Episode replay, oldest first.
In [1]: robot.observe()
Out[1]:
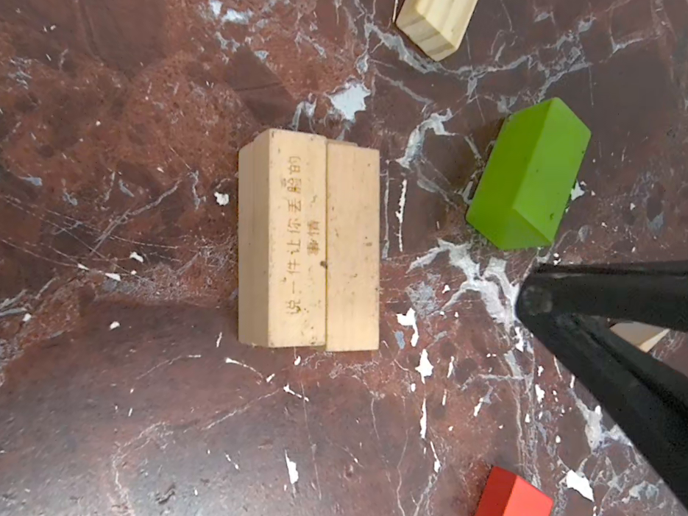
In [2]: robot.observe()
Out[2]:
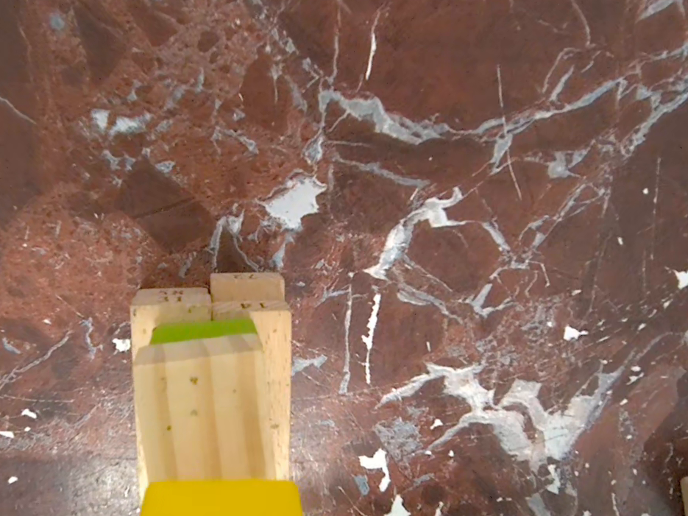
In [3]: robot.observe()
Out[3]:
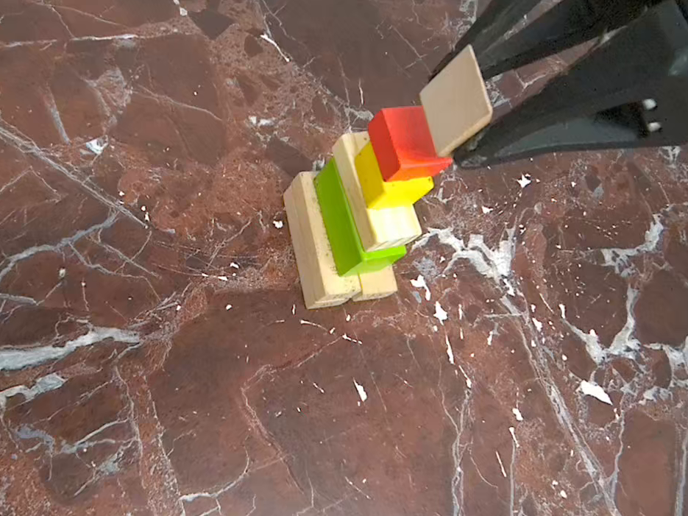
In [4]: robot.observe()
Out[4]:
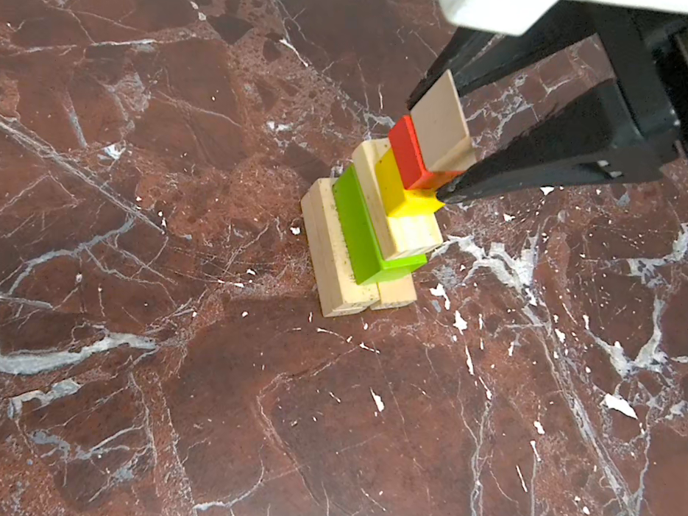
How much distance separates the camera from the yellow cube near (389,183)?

26.3 cm.

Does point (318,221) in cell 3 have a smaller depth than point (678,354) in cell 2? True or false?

False.

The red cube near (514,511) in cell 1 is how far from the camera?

26.4 cm.

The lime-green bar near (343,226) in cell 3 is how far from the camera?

29.2 cm.

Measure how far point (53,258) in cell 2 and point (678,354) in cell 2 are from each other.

24.5 cm.

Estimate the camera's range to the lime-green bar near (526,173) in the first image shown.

26.0 cm.

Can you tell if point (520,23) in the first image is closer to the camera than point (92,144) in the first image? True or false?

False.

